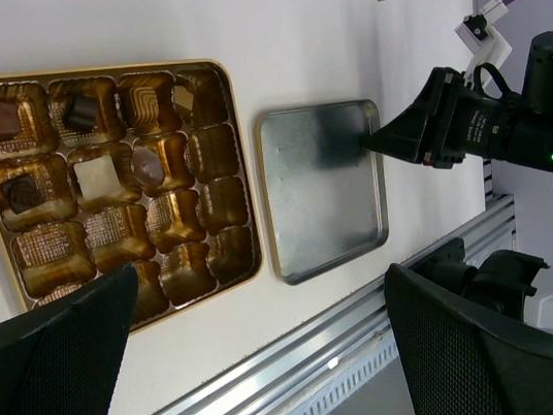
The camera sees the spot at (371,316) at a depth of 53.7 cm.
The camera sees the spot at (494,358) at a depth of 7.8 cm.
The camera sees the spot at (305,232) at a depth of 45.3 cm.
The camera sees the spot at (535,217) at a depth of 77.3 cm.
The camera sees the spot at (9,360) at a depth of 7.2 cm.
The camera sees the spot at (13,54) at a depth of 27.3 cm.
